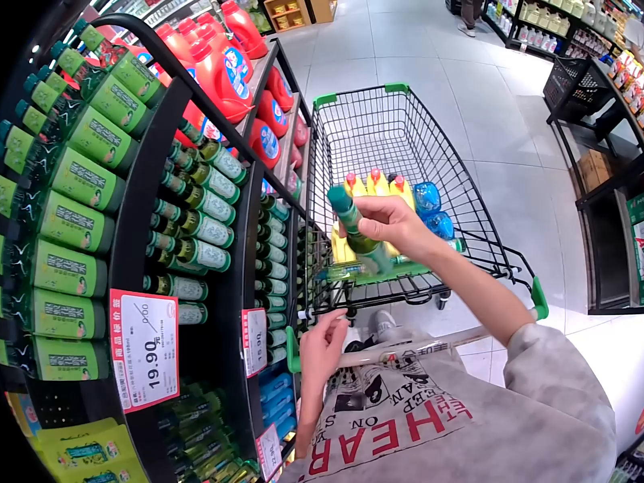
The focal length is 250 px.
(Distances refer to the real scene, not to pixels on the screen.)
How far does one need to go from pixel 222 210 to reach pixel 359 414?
1.453 feet

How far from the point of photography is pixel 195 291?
46.0 cm

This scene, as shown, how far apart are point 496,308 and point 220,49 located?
98.2 centimetres

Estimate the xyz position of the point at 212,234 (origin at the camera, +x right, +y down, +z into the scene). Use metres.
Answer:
(-0.213, -0.014, 0.445)

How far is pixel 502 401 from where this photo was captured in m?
0.17

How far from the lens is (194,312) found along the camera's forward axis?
0.45m

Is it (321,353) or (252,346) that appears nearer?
(321,353)

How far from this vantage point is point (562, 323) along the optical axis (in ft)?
3.13

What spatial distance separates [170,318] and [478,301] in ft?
1.35

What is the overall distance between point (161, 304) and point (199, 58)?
2.180 feet

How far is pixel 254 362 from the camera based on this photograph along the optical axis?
0.46m

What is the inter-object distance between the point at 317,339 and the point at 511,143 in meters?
1.92

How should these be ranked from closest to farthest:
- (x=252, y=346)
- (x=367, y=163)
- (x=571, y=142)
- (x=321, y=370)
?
(x=321, y=370), (x=252, y=346), (x=367, y=163), (x=571, y=142)

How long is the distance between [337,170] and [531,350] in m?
0.94

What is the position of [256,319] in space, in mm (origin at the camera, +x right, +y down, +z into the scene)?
(-144, 166, 503)

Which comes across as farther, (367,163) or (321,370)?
(367,163)

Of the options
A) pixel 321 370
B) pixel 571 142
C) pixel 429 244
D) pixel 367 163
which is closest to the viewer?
pixel 429 244

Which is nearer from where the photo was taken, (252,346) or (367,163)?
(252,346)

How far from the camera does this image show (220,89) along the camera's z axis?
1.956ft

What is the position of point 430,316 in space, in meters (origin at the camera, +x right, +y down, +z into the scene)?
(0.586, 0.414, 1.215)

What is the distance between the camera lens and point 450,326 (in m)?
1.22

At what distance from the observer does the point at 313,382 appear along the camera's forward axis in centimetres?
34.8

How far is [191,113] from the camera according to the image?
0.49 metres
